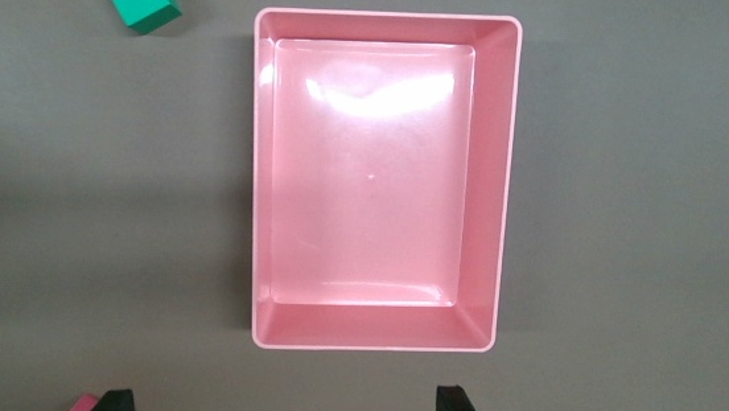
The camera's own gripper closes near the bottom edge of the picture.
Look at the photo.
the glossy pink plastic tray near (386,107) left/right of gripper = right
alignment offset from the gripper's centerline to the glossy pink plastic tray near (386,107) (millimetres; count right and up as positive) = [88, 123]
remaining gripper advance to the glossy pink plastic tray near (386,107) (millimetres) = 415
